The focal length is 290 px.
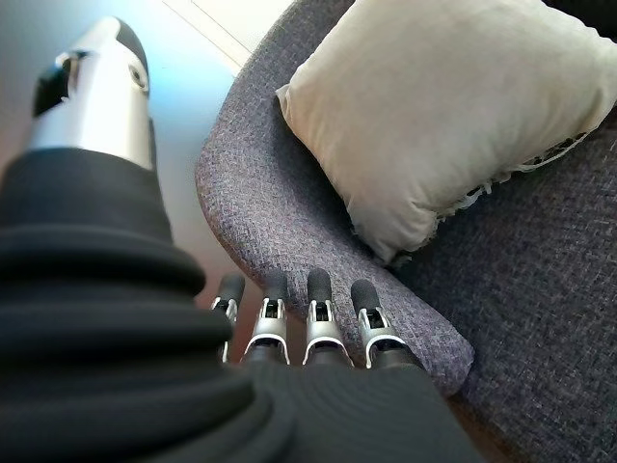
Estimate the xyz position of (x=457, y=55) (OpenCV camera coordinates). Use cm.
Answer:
(19.6, -20.3, 32.0)

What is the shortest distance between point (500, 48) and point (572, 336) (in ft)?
0.962

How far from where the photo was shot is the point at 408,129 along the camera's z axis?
0.358 metres

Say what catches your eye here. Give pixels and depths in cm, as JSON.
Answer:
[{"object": "armrest", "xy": [288, 222], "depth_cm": 39.5}, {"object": "cushion", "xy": [434, 106], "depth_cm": 34.2}]

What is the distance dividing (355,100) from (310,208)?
6.63 inches

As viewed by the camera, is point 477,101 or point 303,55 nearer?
point 477,101

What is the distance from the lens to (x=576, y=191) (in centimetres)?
28.5

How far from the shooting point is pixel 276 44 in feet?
1.709

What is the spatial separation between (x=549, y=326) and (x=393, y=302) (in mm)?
134

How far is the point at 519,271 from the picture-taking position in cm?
29.4

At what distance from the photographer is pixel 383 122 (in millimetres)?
372

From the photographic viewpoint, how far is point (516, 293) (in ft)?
0.941

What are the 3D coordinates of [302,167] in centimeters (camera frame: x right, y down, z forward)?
(3.4, -12.3, 51.5)

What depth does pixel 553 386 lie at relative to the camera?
0.765ft

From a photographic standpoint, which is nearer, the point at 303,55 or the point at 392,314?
the point at 392,314

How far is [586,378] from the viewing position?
0.218 metres

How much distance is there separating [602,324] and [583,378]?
4.6cm

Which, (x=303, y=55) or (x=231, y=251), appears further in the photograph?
(x=303, y=55)
